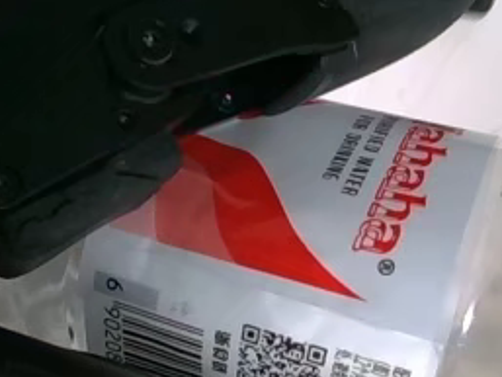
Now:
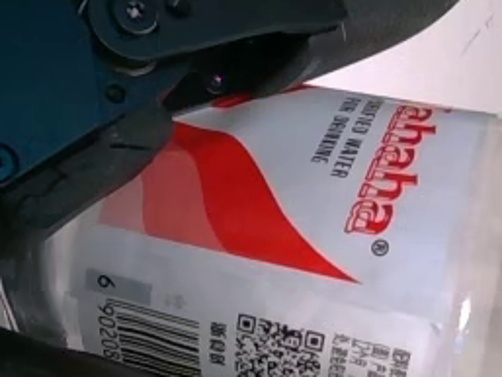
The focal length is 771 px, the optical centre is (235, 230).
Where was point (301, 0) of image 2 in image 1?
moved
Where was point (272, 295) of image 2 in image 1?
moved
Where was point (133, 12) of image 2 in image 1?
moved
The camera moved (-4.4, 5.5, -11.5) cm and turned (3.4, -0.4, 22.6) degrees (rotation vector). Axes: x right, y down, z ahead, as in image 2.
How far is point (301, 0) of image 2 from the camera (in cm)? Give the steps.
Match in image 1: it moved, so can't triangulate
Depth ≈ 8.9 cm
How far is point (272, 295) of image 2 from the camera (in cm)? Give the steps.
Match in image 1: it moved, so can't triangulate
Depth ≈ 9.2 cm
